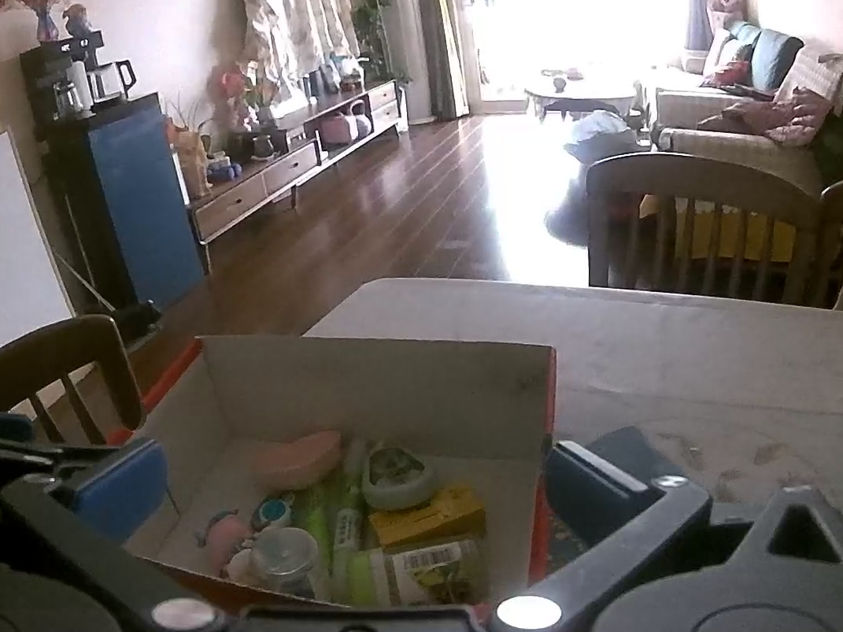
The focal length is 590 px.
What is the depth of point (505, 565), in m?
0.35
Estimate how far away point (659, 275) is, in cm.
182.4
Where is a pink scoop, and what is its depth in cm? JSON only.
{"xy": [285, 466], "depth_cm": 42.0}
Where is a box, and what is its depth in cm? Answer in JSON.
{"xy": [473, 409], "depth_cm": 41.9}
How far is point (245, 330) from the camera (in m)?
2.28
